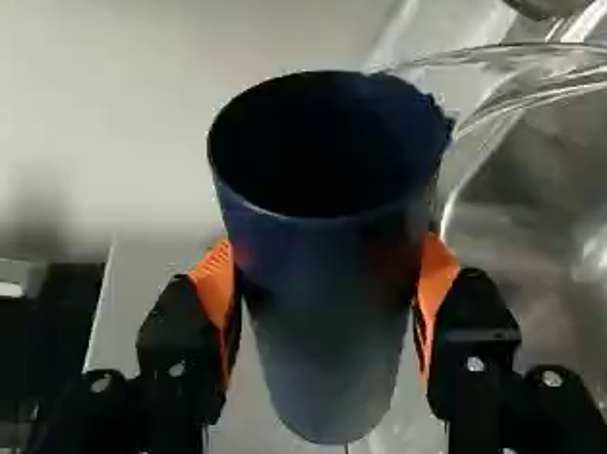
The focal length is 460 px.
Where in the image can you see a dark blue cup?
[331, 252]

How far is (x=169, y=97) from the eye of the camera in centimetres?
54.2

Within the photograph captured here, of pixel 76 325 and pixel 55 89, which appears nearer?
pixel 55 89

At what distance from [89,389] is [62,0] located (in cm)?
45.4

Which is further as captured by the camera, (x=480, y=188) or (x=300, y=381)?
(x=480, y=188)

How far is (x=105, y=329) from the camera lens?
546mm

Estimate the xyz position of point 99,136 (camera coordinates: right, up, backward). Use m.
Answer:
(-0.253, 0.113, -0.576)

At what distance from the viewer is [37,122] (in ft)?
1.814

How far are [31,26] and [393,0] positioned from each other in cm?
37.7

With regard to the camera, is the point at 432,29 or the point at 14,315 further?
the point at 14,315

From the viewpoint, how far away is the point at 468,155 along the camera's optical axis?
18.40 inches

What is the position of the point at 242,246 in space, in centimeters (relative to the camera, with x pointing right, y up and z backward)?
(-1.5, -0.5, -11.9)

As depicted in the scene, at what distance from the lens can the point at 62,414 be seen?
0.402 feet

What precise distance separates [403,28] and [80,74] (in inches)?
14.19

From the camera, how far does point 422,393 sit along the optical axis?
1.629ft

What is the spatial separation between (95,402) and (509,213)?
18.50 inches

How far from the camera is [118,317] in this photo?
0.560m

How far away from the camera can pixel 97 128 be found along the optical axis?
56.7cm
